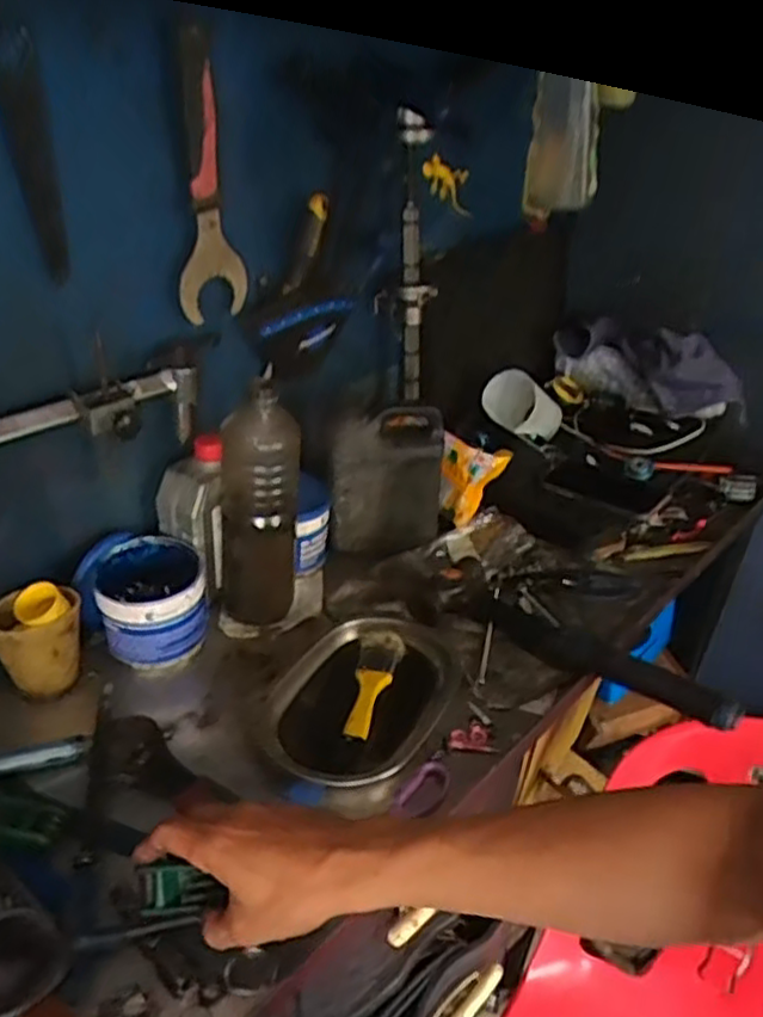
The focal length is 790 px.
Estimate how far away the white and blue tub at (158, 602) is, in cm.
79.6
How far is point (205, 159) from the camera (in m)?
0.697
